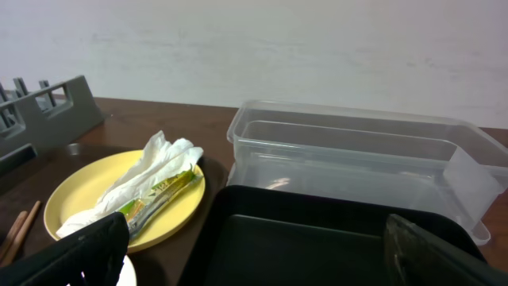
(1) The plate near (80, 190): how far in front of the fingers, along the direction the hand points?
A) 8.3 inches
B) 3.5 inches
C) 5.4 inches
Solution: A
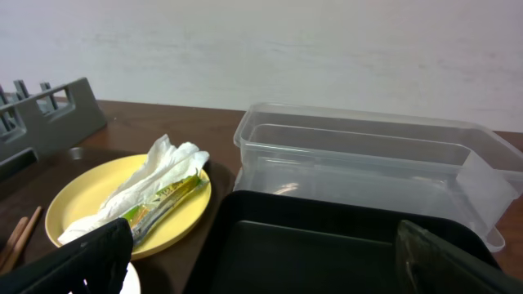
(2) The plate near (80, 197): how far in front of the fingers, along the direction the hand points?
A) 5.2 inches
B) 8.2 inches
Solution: B
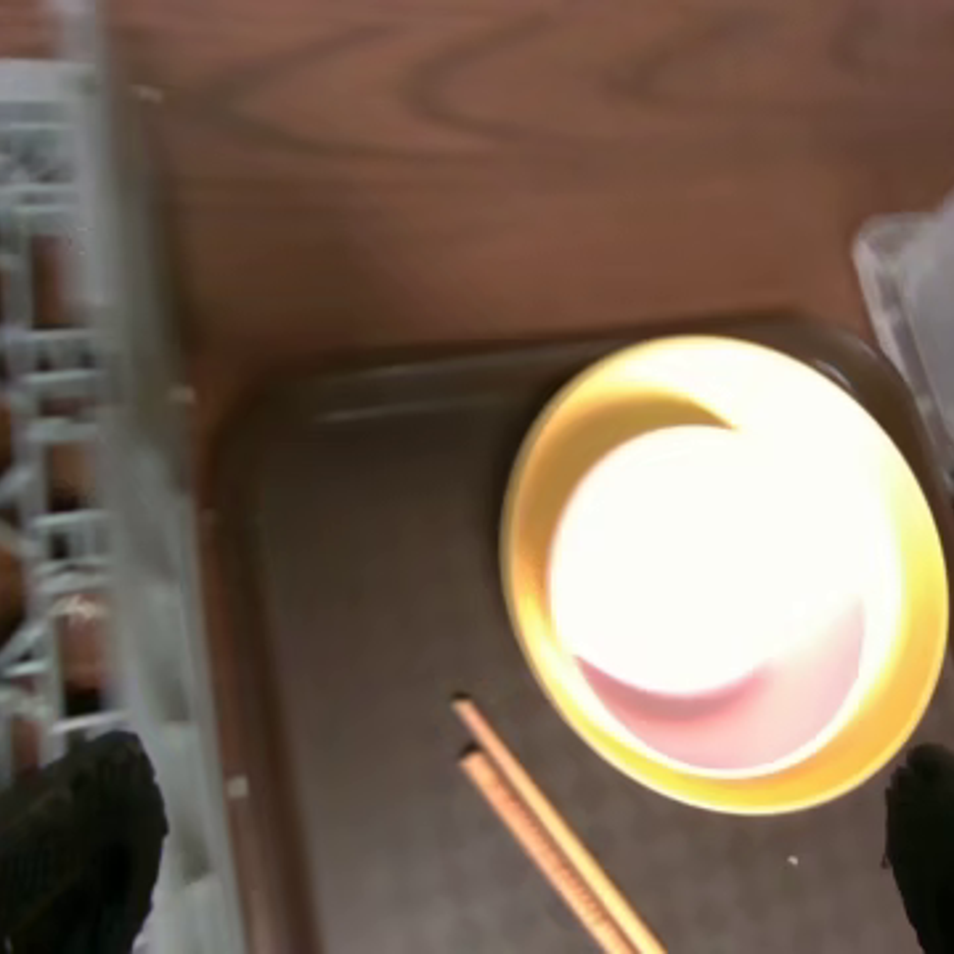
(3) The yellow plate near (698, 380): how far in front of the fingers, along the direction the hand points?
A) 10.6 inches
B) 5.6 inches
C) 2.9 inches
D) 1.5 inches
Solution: A
